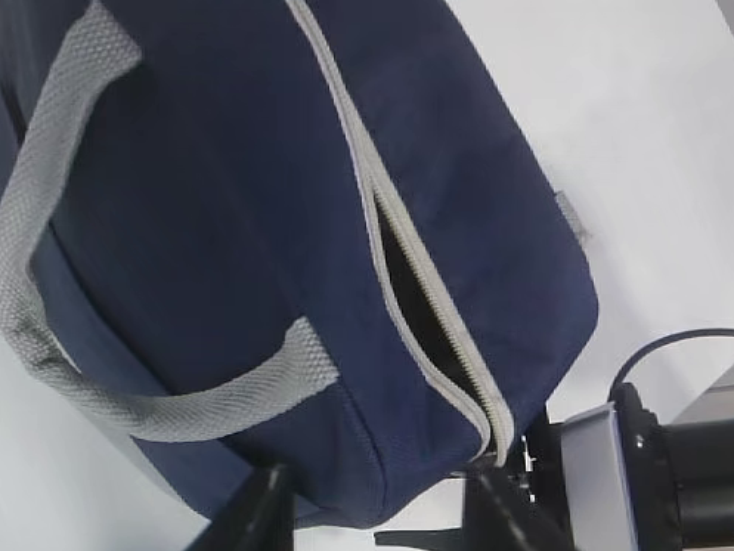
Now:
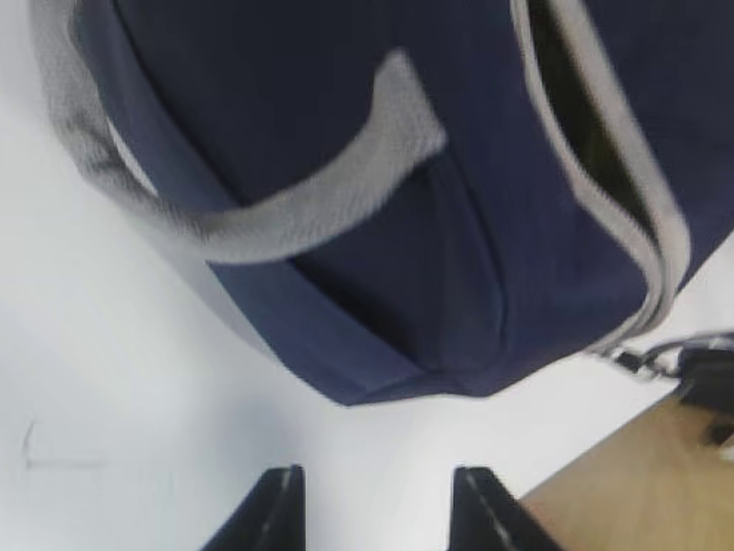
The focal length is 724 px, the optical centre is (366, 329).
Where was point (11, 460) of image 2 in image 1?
out of view
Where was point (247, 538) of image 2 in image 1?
on the gripper
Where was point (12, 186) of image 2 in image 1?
out of view
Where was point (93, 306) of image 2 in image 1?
[6, 460]
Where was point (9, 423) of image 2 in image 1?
out of view
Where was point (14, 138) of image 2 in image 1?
out of view
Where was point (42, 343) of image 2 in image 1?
out of view
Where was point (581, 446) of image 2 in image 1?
out of view
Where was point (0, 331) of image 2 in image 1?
out of view
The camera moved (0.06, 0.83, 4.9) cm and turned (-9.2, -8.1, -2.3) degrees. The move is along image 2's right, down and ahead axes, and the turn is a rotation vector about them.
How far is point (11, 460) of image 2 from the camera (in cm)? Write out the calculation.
In image 1: out of view, so can't triangulate
Depth by eye ≈ 31.6 cm
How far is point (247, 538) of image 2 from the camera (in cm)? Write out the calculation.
In image 1: it moves with the camera, so can't triangulate
Depth by eye ≈ 9.2 cm
